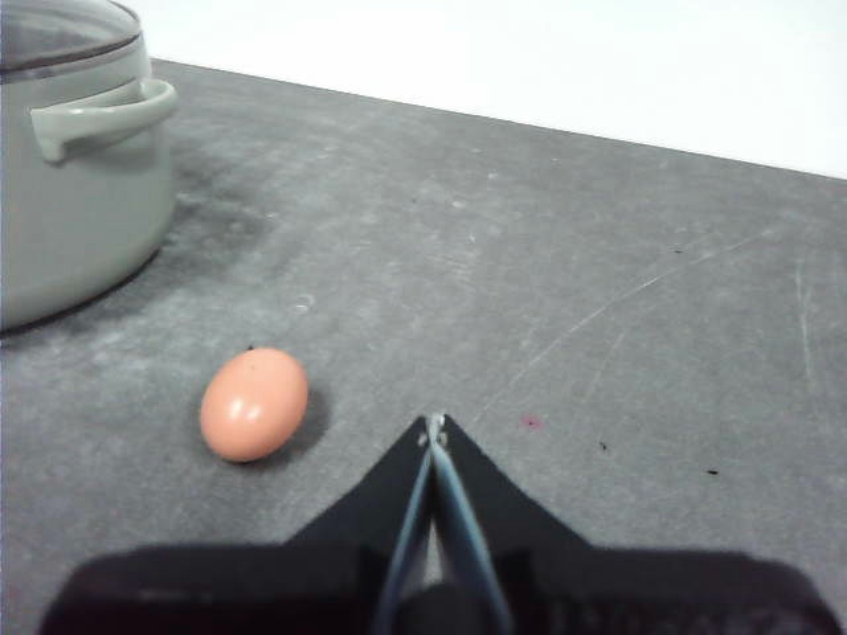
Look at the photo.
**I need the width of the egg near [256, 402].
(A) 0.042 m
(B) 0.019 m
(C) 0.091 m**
(A)

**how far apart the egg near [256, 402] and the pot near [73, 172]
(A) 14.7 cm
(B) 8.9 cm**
(A)

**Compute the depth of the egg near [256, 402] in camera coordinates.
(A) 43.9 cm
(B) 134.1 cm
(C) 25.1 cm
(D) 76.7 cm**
(C)

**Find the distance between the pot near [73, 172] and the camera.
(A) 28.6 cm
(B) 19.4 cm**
(A)

